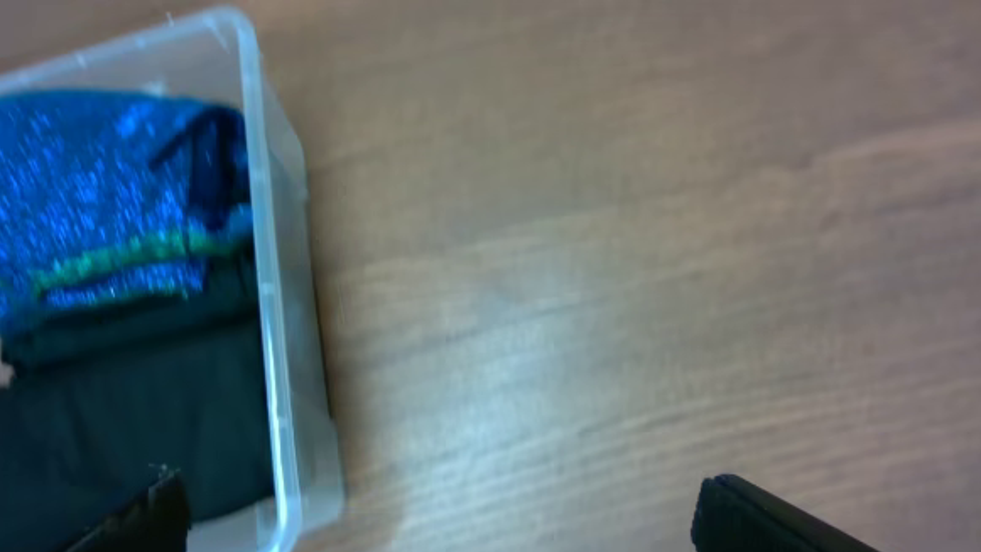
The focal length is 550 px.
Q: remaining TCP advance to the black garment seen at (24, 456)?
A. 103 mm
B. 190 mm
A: B
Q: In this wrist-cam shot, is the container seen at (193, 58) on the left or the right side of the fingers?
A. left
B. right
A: A
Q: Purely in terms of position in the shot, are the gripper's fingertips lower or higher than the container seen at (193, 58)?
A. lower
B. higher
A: A
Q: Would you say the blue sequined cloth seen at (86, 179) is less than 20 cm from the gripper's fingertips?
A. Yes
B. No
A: B
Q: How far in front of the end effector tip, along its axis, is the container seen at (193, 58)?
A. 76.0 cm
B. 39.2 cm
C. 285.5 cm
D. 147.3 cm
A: B
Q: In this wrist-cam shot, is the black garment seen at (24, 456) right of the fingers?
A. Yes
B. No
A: B
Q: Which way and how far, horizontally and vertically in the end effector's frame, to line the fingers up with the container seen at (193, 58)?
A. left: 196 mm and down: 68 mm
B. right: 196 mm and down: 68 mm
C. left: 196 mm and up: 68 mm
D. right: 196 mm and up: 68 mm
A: C
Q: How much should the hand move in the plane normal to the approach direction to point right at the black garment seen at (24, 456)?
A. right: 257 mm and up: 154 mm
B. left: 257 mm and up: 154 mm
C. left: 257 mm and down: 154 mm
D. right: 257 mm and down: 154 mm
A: C
